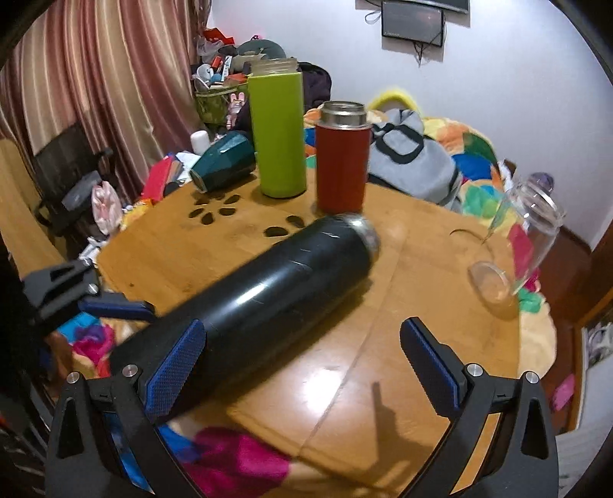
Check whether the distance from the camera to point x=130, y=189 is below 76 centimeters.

nope

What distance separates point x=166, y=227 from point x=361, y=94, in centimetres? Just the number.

174.0

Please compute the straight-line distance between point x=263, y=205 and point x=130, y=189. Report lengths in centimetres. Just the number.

179.1

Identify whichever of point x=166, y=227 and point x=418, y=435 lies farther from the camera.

point x=166, y=227

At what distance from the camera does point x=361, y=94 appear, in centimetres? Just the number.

142.7

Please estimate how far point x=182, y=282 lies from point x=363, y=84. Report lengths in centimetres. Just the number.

180.2

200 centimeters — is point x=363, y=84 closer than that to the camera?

yep

